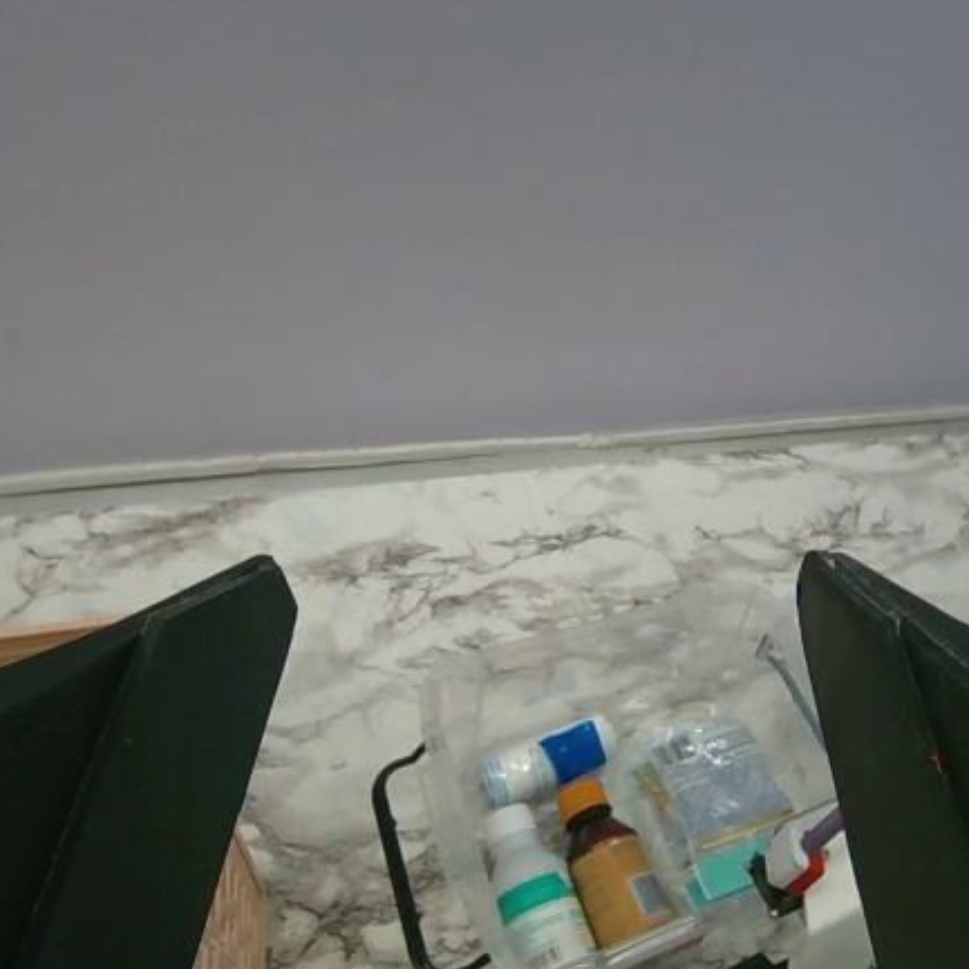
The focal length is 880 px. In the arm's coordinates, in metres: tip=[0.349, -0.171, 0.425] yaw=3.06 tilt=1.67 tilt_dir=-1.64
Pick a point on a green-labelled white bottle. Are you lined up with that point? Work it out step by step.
Green-labelled white bottle: at (533, 905)
Where the gripper would land if lowered vertically: below the picture
Gap right in the picture ≈ 0.024 m
Gap up in the picture ≈ 0.069 m
Picture right, in the arm's axes = (cos(yaw), sin(yaw)) = (cos(3.06), sin(3.06)) = (-0.997, 0.082)
Picture up, in the arm's axes = (-sin(yaw), cos(yaw)) = (-0.082, -0.997)
Move = gap right * picture right + gap up * picture up = 0.024 * (-0.997, 0.082) + 0.069 * (-0.082, -0.997) = (-0.030, -0.067) m
Target = tip + move = (0.349, -0.171) + (-0.030, -0.067) = (0.319, -0.238) m
Distance to move = sqrt((-0.030)^2 + (-0.067)^2) = 0.073 m
Lined up (within 0.02 m)? 0.073 >= 0.02, so no
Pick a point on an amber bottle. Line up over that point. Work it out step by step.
Amber bottle: at (616, 873)
Where the gripper would land if lowered vertically: below the picture
Gap right in the picture ≈ 0.068 m
Gap up in the picture ≈ 0.086 m
Picture right, in the arm's axes = (cos(yaw), sin(yaw)) = (cos(3.06), sin(3.06)) = (-0.997, 0.082)
Picture up, in the arm's axes = (-sin(yaw), cos(yaw)) = (-0.082, -0.997)
Move = gap right * picture right + gap up * picture up = 0.068 * (-0.997, 0.082) + 0.086 * (-0.082, -0.997) = (-0.075, -0.080) m
Target = tip + move = (0.349, -0.171) + (-0.075, -0.080) = (0.274, -0.251) m
Distance to move = sqrt((-0.075)^2 + (-0.080)^2) = 0.110 m
Already lined up (within 0.02 m)? 0.110 >= 0.02, so no
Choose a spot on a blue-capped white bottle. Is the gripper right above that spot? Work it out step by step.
Blue-capped white bottle: at (544, 761)
Where the gripper would land if lowered vertically: below the picture
Gap right in the picture ≈ 0.030 m
Gap up in the picture ≈ 0.154 m
Picture right, in the arm's axes = (cos(yaw), sin(yaw)) = (cos(3.06), sin(3.06)) = (-0.997, 0.082)
Picture up, in the arm's axes = (-sin(yaw), cos(yaw)) = (-0.082, -0.997)
Move = gap right * picture right + gap up * picture up = 0.030 * (-0.997, 0.082) + 0.154 * (-0.082, -0.997) = (-0.043, -0.151) m
Target = tip + move = (0.349, -0.171) + (-0.043, -0.151) = (0.306, -0.322) m
Distance to move = sqrt((-0.043)^2 + (-0.151)^2) = 0.157 m
Lined up (within 0.02 m)? 0.157 >= 0.02, so no
